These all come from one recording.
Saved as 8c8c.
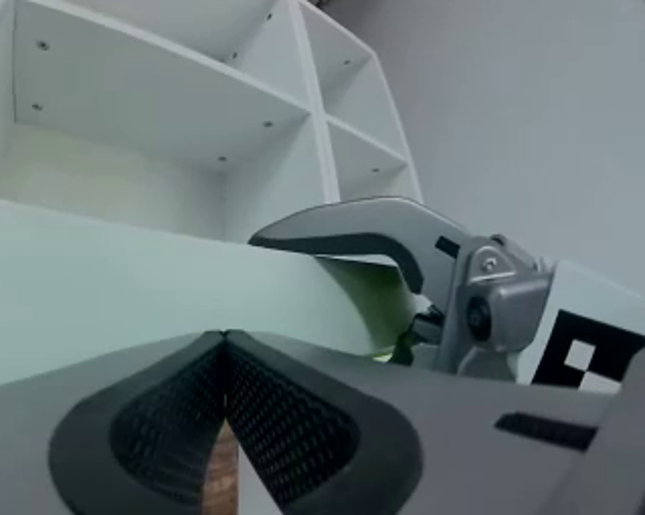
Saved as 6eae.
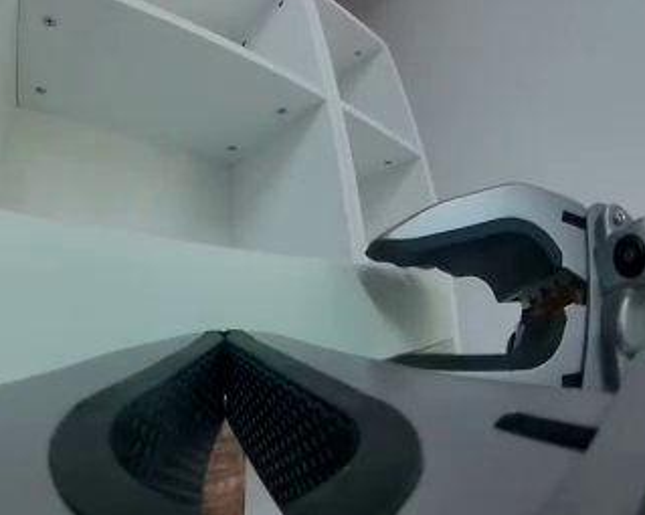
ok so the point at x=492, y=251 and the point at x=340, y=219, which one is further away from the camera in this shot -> The point at x=340, y=219 is the more distant one.
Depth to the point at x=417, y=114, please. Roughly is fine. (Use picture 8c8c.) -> It's about 98 cm away.
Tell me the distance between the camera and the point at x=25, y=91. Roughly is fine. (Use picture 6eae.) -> I'd say 23 cm.
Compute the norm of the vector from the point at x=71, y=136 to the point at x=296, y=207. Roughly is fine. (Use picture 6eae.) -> Close to 35 cm.
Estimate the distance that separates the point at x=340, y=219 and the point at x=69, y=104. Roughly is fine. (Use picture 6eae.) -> It's about 39 cm.
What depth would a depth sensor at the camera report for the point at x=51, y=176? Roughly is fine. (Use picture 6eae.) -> It's roughly 29 cm from the lens.
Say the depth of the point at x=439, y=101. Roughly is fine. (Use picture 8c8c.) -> Somewhere near 93 cm.
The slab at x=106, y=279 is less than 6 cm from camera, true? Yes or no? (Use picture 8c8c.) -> no
